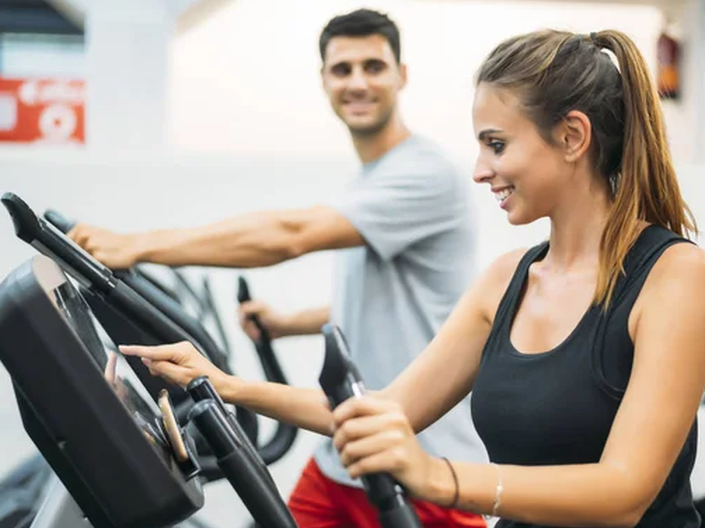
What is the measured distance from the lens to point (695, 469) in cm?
466

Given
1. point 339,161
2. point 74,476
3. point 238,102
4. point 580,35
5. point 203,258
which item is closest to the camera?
point 74,476

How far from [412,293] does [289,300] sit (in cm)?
218

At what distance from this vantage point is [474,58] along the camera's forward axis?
6.50 meters

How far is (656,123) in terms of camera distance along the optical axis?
1444 mm

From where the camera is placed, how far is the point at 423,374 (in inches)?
63.2

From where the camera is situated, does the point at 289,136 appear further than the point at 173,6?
Yes

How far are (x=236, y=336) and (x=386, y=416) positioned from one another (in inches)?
135

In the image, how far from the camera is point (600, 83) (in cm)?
144

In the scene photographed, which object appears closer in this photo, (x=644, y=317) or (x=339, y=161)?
(x=644, y=317)

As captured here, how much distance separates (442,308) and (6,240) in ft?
8.37

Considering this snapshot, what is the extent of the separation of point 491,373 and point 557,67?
0.40 m

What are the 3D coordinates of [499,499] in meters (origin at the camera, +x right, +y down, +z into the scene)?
(0.15, 0.24, 1.14)

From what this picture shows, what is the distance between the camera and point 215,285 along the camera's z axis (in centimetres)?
435

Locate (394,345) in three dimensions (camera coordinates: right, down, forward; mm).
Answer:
(84, 162, 2235)

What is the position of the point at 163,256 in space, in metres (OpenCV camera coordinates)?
(-0.34, -0.01, 2.04)

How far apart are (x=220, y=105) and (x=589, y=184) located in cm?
496

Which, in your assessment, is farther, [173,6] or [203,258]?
[173,6]

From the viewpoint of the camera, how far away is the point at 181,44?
6.43 meters

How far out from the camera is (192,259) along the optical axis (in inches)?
82.7

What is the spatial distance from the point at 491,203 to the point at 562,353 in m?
3.21

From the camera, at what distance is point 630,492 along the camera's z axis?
3.87 ft

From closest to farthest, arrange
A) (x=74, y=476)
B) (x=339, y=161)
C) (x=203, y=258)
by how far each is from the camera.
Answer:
(x=74, y=476)
(x=203, y=258)
(x=339, y=161)
